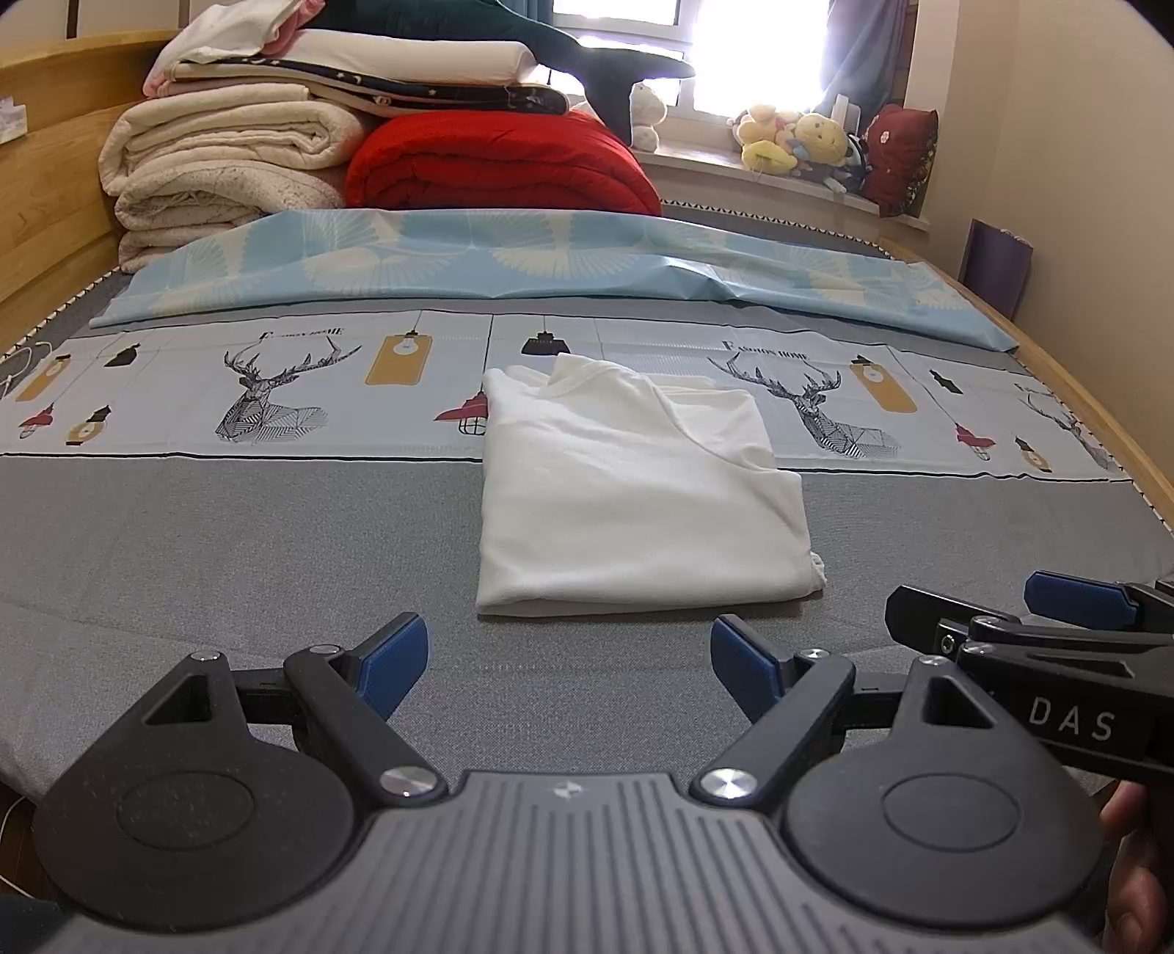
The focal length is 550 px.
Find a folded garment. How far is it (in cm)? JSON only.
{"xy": [632, 500], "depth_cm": 38.0}
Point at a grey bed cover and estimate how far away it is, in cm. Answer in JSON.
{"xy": [221, 544], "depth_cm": 36.3}
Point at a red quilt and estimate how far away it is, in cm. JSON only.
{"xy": [500, 166], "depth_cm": 80.5}
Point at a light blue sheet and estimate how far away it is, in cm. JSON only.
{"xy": [514, 257], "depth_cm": 80.3}
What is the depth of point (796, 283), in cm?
90.5
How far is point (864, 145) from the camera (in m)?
1.297
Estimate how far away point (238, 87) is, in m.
0.675
